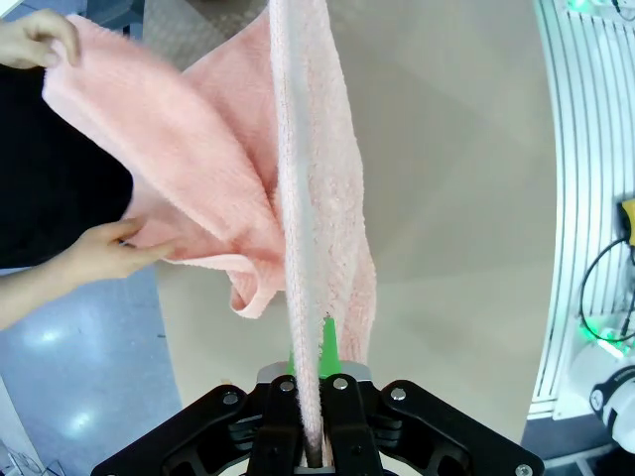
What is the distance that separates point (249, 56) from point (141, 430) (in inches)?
84.94

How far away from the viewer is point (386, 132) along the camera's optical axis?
43.8 centimetres

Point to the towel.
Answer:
(309, 198)

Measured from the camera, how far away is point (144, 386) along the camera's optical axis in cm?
170.9

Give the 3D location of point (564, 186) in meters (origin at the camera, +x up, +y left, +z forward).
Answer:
(0.101, -0.439, 0.531)

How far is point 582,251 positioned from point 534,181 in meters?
0.263

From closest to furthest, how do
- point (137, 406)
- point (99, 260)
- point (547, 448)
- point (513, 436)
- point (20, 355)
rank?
1. point (99, 260)
2. point (513, 436)
3. point (547, 448)
4. point (137, 406)
5. point (20, 355)

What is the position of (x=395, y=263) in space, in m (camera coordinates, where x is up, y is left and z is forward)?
(-0.026, -0.103, 0.465)

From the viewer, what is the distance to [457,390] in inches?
18.94

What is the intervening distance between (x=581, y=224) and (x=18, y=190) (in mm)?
894

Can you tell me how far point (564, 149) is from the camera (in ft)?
1.705

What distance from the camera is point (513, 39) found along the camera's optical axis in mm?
381

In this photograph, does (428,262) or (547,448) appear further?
(547,448)

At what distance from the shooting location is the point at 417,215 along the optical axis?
0.450 metres

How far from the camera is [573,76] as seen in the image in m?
0.488

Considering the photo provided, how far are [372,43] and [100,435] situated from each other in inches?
104.33

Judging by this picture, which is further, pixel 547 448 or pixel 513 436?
pixel 547 448

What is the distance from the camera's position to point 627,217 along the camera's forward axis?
511 millimetres
